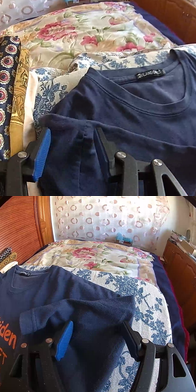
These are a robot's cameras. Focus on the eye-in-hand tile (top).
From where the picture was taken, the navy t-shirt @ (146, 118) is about 15 cm away.
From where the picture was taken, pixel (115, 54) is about 54 cm away.
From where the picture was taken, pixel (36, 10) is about 124 cm away.
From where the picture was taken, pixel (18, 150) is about 9 cm away.
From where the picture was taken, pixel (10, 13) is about 107 cm away.
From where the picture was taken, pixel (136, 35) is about 67 cm away.
